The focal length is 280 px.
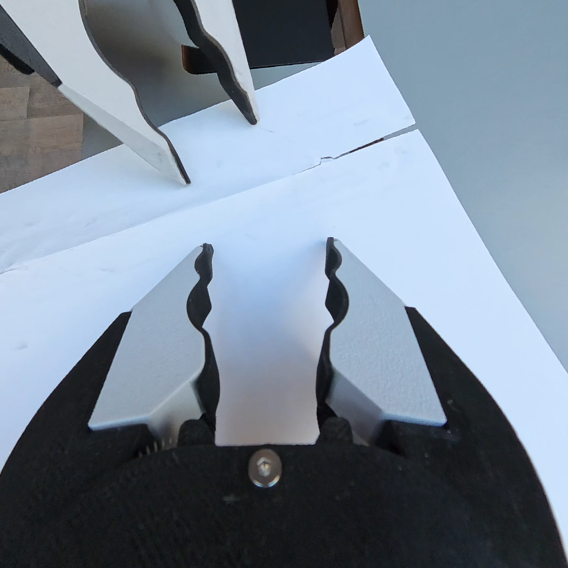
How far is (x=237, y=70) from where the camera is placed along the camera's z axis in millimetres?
134

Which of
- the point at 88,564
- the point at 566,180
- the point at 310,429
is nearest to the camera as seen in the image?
the point at 88,564

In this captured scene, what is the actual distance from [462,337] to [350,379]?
0.107 meters

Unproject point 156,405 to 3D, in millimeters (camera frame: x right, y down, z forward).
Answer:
(-30, 28, 64)

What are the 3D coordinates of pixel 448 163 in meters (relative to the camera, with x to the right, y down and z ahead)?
(0.093, -0.069, 0.162)

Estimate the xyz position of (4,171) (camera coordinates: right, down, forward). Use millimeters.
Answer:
(-1137, -457, 1058)

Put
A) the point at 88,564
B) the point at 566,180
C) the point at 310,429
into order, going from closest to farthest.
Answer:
the point at 88,564 < the point at 310,429 < the point at 566,180

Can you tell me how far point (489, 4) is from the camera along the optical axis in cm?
17.9

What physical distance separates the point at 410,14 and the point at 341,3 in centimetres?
4.5

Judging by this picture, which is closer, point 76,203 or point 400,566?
point 400,566

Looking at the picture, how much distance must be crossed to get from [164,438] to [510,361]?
162mm

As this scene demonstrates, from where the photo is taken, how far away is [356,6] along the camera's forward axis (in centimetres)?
17.7

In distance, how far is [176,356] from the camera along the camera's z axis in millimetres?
75

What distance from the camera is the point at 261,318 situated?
0.148m

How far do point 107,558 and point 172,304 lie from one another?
6.4 centimetres

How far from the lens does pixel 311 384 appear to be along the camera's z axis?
0.144m

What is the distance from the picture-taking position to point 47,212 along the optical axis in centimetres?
15.2

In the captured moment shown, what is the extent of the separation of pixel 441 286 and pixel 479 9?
183mm

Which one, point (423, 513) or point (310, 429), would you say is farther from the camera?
point (310, 429)

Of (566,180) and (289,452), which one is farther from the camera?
(566,180)

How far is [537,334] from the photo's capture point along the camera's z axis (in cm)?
14.9

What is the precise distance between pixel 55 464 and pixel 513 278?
196 mm

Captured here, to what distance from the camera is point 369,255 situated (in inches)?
6.06
